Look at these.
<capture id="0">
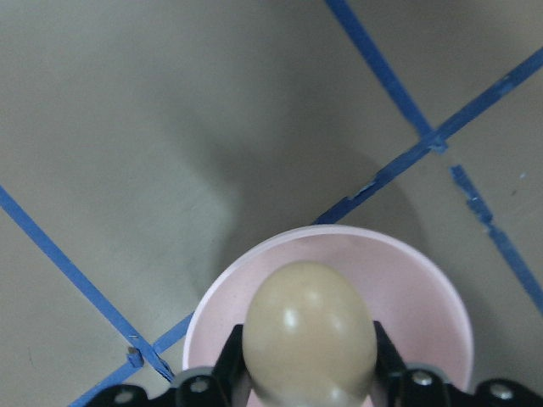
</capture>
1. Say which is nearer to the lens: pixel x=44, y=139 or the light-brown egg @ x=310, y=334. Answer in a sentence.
Comparing how far pixel x=44, y=139 and the light-brown egg @ x=310, y=334 are from the camera, the nearer is the light-brown egg @ x=310, y=334.
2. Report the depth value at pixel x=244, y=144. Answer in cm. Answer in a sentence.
The scene depth at pixel x=244, y=144 is 25.5 cm.
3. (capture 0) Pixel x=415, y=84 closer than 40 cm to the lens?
Yes
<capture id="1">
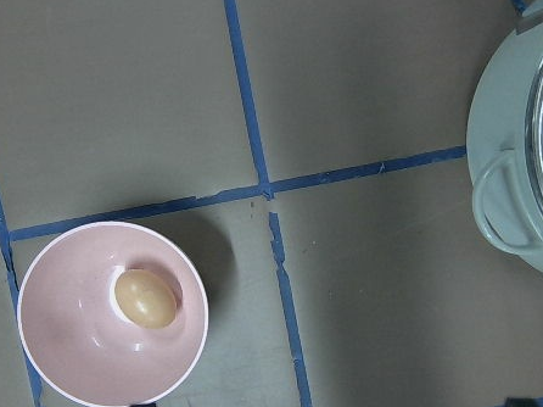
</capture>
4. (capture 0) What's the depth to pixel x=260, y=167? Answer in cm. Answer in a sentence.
The range from the camera to pixel x=260, y=167 is 25.7 cm.
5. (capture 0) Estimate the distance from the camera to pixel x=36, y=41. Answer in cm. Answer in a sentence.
Measured from the camera, pixel x=36, y=41 is 24.7 cm away.
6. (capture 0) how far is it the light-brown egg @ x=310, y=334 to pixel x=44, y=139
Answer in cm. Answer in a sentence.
The distance separating the light-brown egg @ x=310, y=334 and pixel x=44, y=139 is roughly 21.4 cm.
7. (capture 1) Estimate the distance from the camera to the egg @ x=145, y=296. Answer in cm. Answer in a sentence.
By my estimate, the egg @ x=145, y=296 is 47.3 cm from the camera.
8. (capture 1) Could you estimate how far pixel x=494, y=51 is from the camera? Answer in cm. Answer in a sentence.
The camera sees pixel x=494, y=51 at a depth of 47.0 cm.
